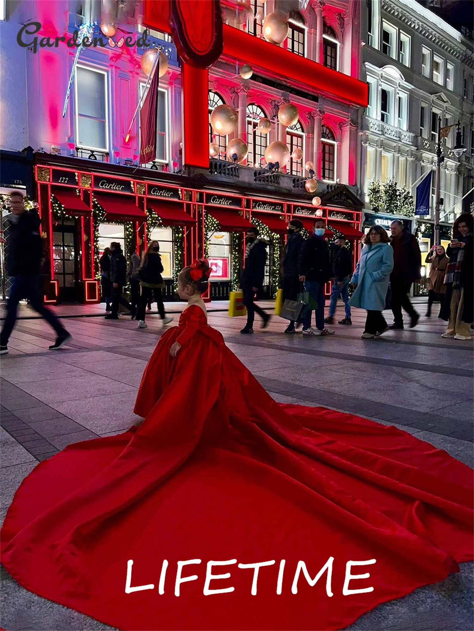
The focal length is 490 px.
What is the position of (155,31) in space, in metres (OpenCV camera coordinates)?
(-3.09, -10.80, 18.67)

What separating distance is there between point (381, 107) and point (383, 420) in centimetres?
2730

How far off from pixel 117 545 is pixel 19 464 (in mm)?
1163

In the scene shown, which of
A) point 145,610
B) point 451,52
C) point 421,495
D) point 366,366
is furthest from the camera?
point 451,52

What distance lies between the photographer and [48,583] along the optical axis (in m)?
1.76

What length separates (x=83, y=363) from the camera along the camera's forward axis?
237 inches

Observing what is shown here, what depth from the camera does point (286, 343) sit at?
774cm

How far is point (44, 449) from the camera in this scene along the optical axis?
305cm

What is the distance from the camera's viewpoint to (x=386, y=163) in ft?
91.0

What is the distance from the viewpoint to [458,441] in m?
3.21

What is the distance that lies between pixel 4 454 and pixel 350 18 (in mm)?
27255

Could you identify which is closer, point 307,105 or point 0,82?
point 0,82

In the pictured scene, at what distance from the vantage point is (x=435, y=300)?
46.1ft

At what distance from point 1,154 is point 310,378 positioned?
45.6 feet

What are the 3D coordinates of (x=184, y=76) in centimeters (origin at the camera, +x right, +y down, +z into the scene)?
(-206, -929, 1914)

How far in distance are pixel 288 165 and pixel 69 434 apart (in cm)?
2175

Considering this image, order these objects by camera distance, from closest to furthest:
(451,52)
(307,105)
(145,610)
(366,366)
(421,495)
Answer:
(145,610) < (421,495) < (366,366) < (307,105) < (451,52)

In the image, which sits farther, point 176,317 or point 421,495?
point 176,317

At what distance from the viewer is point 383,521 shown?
6.53 feet

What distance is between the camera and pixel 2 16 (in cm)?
1470

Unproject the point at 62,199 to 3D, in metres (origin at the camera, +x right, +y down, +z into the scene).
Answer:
(-5.68, -3.79, 16.02)

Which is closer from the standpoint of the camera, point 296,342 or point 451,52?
point 296,342

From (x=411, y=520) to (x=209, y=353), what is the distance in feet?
4.94
